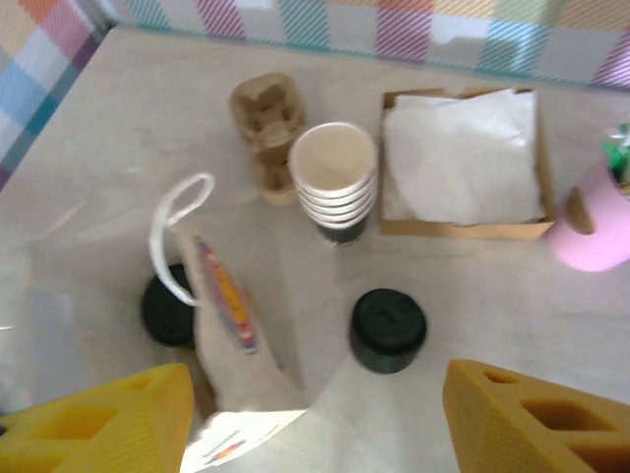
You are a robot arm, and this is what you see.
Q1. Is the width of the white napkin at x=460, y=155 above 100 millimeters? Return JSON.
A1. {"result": true}

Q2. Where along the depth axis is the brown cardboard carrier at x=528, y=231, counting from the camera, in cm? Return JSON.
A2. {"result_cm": 49.4}

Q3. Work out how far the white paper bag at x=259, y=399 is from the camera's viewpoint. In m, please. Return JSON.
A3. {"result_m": 0.294}

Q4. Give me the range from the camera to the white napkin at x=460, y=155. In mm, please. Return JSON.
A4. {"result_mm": 551}

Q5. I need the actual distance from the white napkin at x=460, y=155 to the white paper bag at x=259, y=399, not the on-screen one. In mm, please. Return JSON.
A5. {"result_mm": 434}

